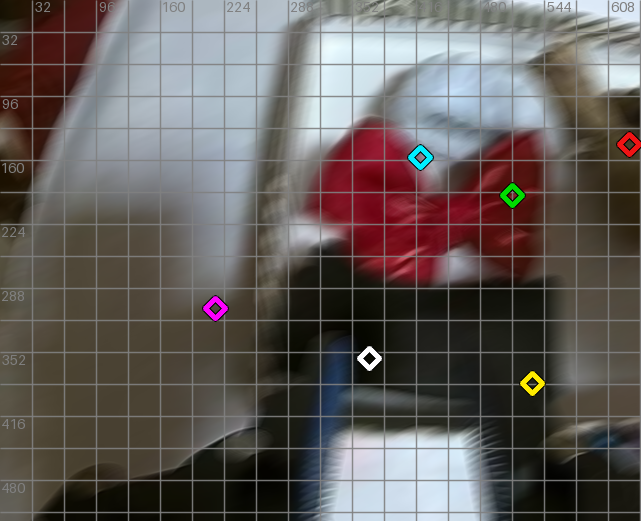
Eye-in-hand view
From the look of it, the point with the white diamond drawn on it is 0.183 meters from the camera.
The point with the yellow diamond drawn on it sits 0.172 meters from the camera.
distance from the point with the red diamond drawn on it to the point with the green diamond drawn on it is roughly 0.070 meters
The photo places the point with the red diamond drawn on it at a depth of 0.207 meters.
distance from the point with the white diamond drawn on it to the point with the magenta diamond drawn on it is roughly 0.079 meters
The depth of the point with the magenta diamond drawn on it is 0.226 meters.
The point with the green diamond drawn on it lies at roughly 0.210 meters from the camera.
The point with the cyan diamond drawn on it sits 0.247 meters from the camera.
